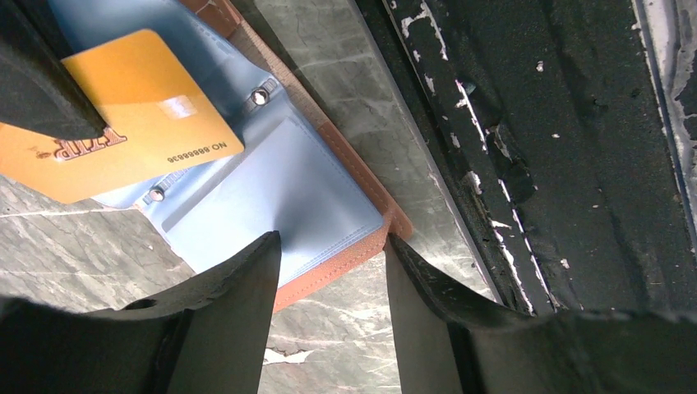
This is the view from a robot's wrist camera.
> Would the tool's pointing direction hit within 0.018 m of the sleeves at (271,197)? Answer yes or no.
No.
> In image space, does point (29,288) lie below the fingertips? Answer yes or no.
Yes.
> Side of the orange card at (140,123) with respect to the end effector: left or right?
Should be left.
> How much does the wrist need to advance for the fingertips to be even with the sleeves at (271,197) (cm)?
That'd be 1 cm.
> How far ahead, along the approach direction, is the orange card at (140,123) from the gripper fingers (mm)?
14 mm from the fingertips.
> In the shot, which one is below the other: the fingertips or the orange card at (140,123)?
In the shot, the fingertips are below the orange card at (140,123).
